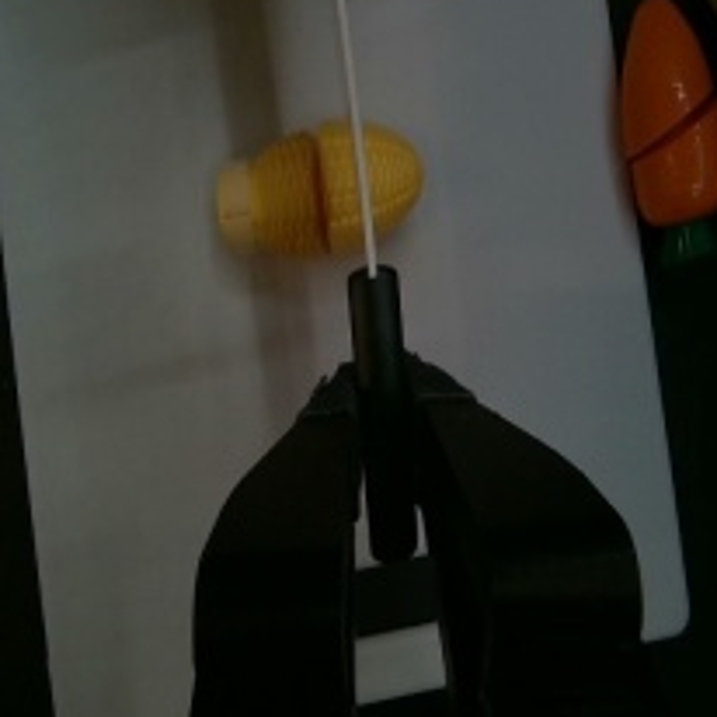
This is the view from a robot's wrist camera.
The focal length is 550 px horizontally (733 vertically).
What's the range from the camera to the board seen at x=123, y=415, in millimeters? Somewhere near 237 mm.
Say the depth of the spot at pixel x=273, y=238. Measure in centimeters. Looks like 21.1 cm.
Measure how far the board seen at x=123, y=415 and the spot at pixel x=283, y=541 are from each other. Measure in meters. They're about 0.184 m apart.
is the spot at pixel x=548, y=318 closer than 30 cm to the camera Yes.
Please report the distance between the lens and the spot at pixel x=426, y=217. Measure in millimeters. Roughly 235 mm.
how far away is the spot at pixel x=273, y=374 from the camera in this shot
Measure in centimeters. 23.6 cm.
